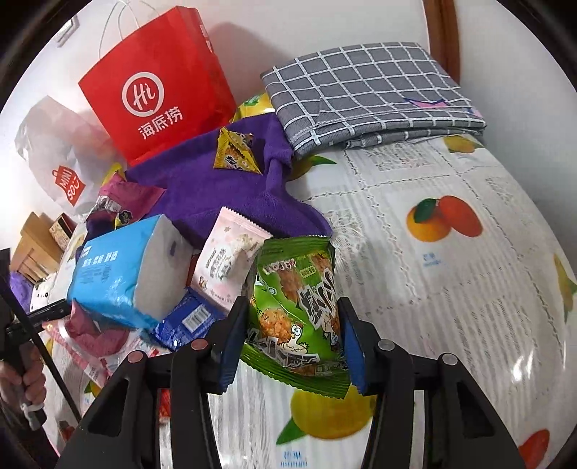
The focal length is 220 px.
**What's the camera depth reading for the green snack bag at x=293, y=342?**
about 9.2 centimeters

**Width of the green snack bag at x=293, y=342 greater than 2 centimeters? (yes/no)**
yes

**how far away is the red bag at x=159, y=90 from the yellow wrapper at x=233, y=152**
about 19.6 centimeters

